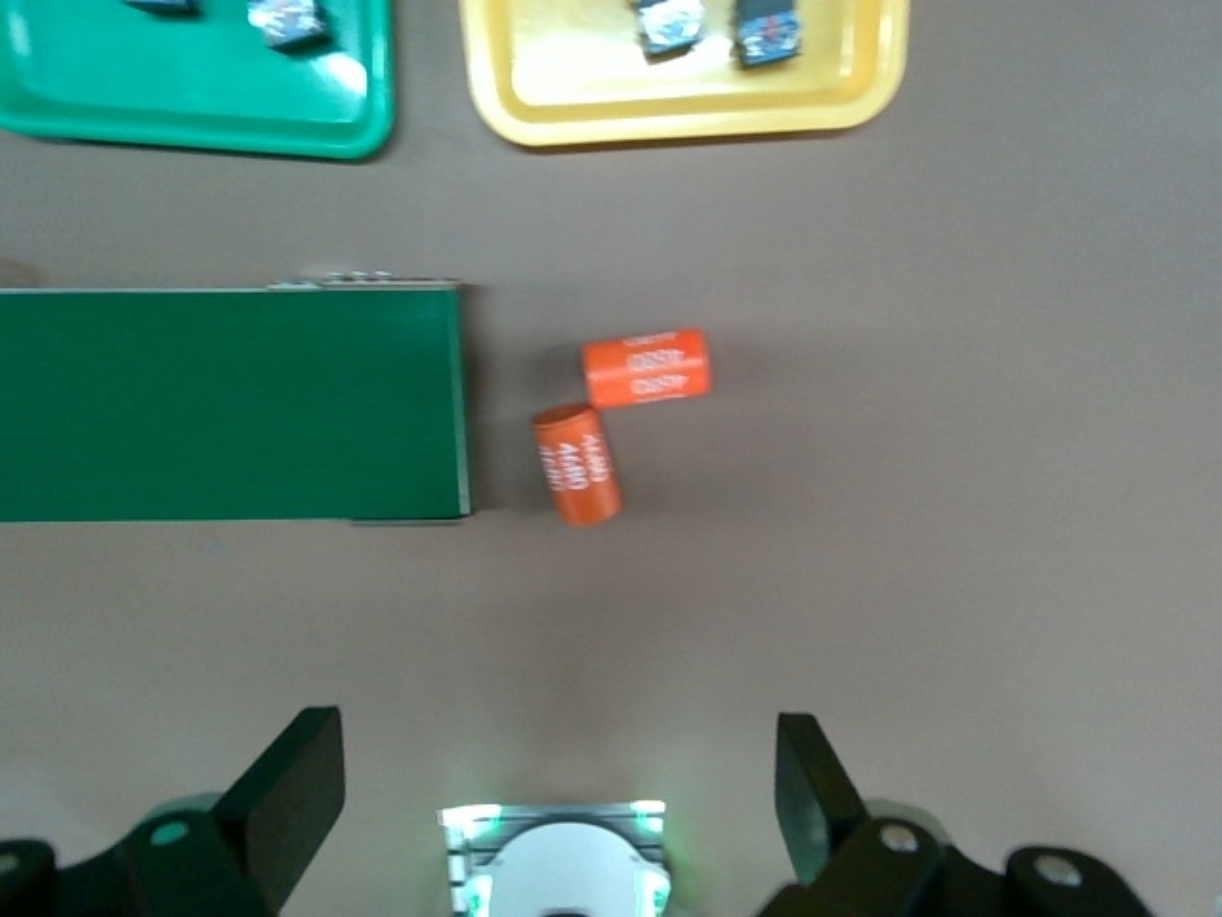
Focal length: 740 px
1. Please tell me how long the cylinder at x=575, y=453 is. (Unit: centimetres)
approximately 8.9 centimetres
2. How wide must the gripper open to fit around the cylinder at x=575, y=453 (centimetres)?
approximately 4.7 centimetres
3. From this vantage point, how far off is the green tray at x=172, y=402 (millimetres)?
approximately 460 millimetres
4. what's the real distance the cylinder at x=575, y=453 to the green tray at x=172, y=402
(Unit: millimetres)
approximately 258 millimetres
